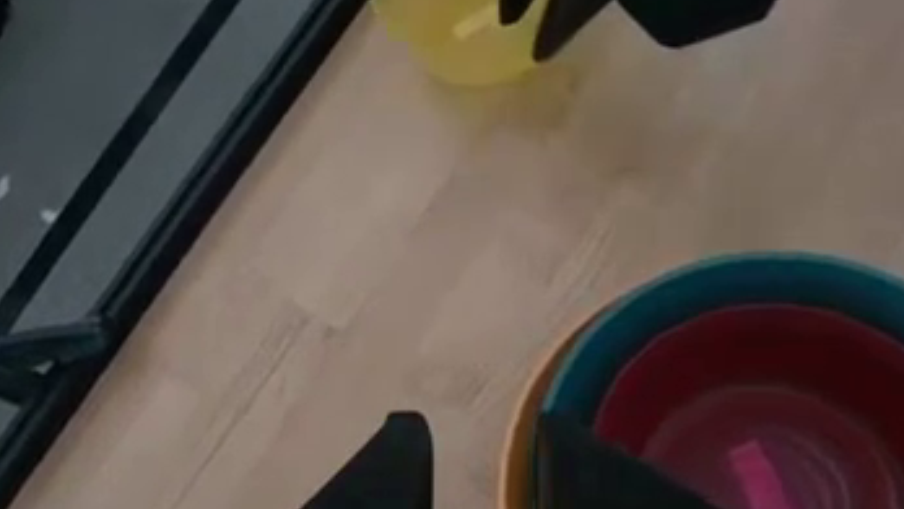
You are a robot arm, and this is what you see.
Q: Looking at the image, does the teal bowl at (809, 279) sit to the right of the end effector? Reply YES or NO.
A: YES.
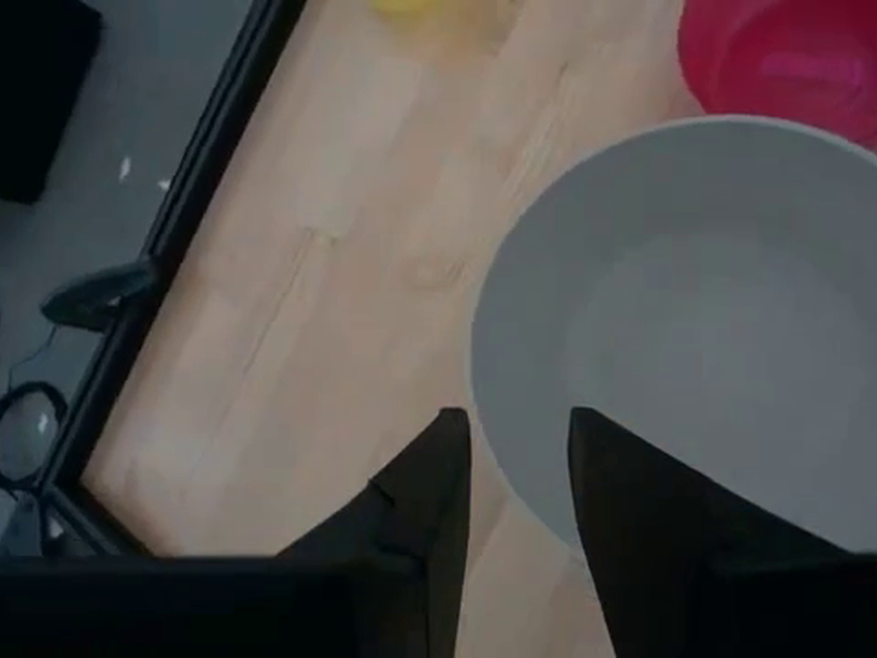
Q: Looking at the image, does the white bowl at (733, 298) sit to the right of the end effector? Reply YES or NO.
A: YES.
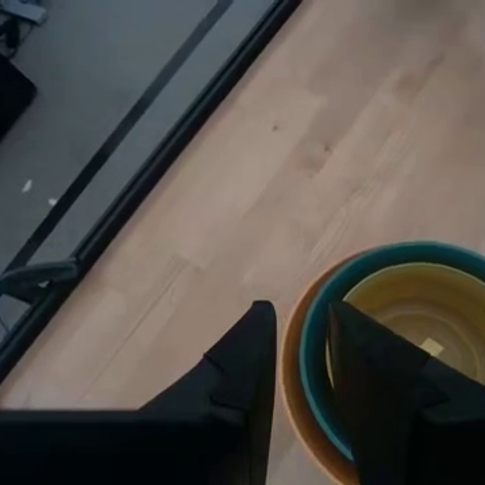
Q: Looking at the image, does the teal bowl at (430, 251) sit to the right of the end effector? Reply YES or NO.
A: YES.
